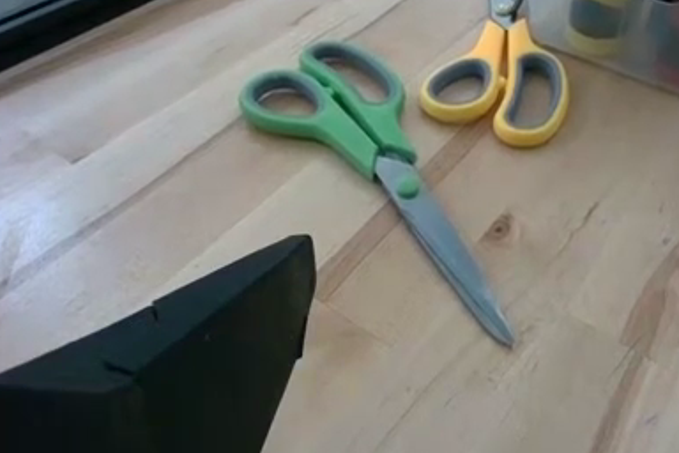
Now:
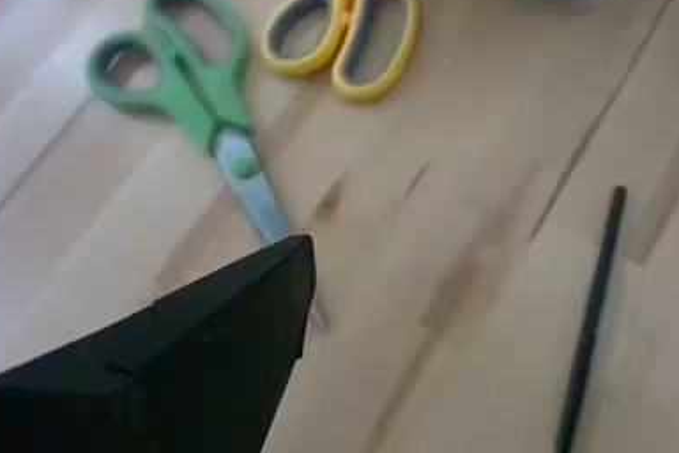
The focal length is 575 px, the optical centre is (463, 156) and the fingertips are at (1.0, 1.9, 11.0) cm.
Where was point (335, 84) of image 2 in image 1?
[497, 127]
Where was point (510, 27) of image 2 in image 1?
[648, 105]
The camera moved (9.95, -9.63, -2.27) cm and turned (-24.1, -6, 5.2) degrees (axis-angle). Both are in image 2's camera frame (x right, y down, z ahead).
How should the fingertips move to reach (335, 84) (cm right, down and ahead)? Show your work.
In image 1: (497, 127)
Lens distortion: small
With the camera's turn undone = (497, 127) rotated by (24.1, 6, -5.2) degrees = (552, -145)
Disparity in y = -145 − 84 = -229 px
Pixels from centre = -145 − 156 = -301 px
Depth = (focal length × move down − pixels from centre × move ahead) ÷ disparity = (575 × (-9.63) − (-301) × (-2.27)) ÷ (-229) = (-5537.25 − 683.27) ÷ (-229) = -6220.52 ÷ (-229) = 27.2 cm
Right of the camera = (x − centre x) × depth ÷ focal length = (335 − 463) × 27.2 ÷ 575 = -6.1 cm
Down from the camera = (y − centre y) × depth ÷ focal length = (84 − 156) × 27.2 ÷ 575 = -3.4 cm
From the fingertips = (right, down, depth) − fingertips = (-6.1, -3.4, 27.2) − (1.0, 1.9, 11.0) = (-7.1, -5.3, 16.2) cm
Between the fingers? no
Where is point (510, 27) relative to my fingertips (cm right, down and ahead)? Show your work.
In image 1: (648, 105)
Lens distortion: small
With the camera's turn undone = (648, 105) rotated by (24.1, 6, -5.2) degrees = (733, -198)
Disparity in y = -198 − 27 = -225 px
Pixels from centre = -198 − 156 = -354 px
Depth = (focal length × move down − pixels from centre × move ahead) ÷ disparity = (575 × (-9.63) − (-354) × (-2.27)) ÷ (-225) = (-5537.25 − 803.58) ÷ (-225) = -6340.83 ÷ (-225) = 28.2 cm
Right of the camera = (x − centre x) × depth ÷ focal length = (510 − 463) × 28.2 ÷ 575 = 2.3 cm
Down from the camera = (y − centre y) × depth ÷ focal length = (27 − 156) × 28.2 ÷ 575 = -6.3 cm
From the fingertips = (right, down, depth) − fingertips = (2.3, -6.3, 28.2) − (1.0, 1.9, 11.0) = (1.3, -8.2, 17.2) cm
Between the fingers? no
